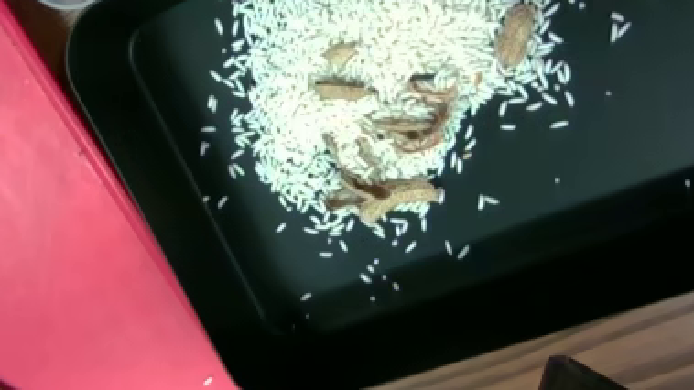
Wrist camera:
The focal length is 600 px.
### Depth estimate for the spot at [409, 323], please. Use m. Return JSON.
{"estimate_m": 0.279}

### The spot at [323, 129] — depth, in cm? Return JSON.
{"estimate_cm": 25.4}

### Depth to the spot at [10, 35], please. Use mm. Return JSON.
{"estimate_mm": 246}

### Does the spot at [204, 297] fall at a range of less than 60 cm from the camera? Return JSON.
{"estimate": true}

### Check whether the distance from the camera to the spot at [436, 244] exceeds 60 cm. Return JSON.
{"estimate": false}

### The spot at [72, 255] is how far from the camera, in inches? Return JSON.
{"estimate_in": 11.1}

